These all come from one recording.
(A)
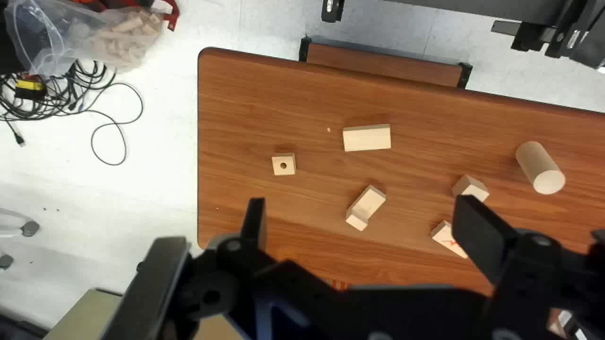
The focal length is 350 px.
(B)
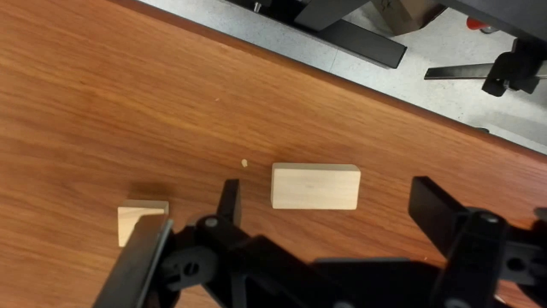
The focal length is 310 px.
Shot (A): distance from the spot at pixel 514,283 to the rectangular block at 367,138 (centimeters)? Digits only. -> 36.0
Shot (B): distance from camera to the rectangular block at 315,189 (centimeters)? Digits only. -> 20.0
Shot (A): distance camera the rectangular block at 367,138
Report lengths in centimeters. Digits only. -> 44.1
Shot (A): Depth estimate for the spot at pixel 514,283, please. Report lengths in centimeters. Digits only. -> 8.9
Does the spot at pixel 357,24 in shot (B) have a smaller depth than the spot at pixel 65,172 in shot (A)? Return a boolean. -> True
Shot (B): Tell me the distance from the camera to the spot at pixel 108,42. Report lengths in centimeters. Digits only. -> 19.8
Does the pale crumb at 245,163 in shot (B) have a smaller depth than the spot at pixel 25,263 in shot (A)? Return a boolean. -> True
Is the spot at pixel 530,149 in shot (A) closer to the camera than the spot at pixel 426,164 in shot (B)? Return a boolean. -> False
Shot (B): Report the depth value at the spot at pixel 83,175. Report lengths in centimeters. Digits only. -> 21.3
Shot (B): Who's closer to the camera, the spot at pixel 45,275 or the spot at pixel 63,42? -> spot at pixel 63,42
